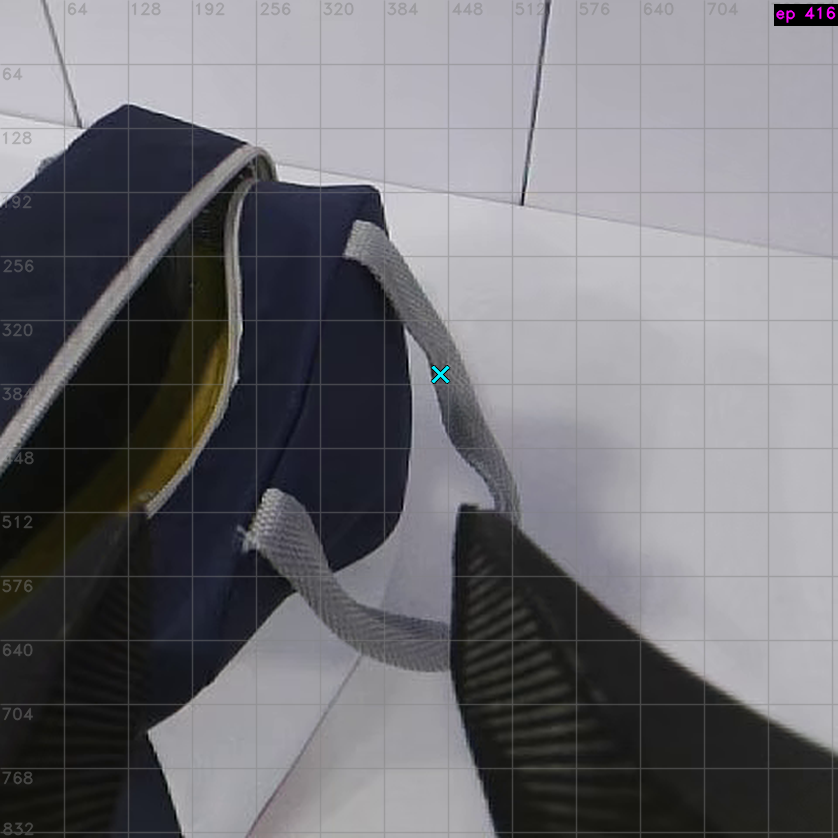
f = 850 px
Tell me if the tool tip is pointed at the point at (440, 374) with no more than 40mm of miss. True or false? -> false
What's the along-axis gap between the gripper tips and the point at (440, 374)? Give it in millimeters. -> 185mm
